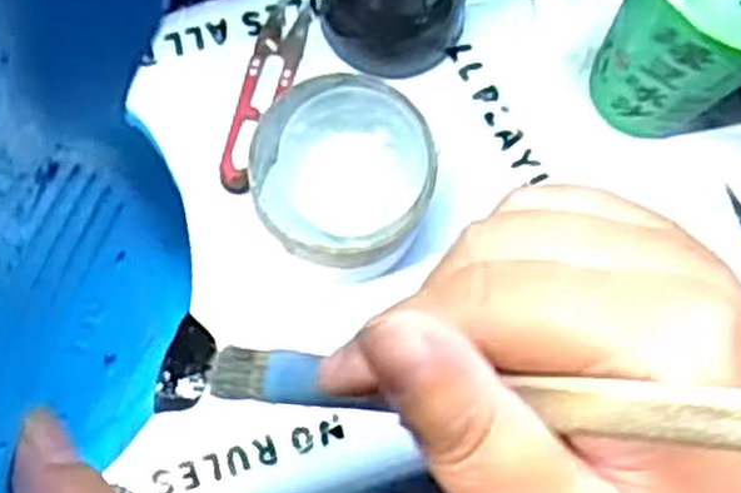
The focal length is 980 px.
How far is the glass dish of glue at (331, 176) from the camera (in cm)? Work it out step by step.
Opposite edges: (347, 73), (347, 281)
Physical span ≈ 9.6 cm
Span in pixels = 281 - 73 = 208 px
Distance from the camera = focal length · physical span / span in pixels = 980 · 9.6 / 208 = 45.2 cm
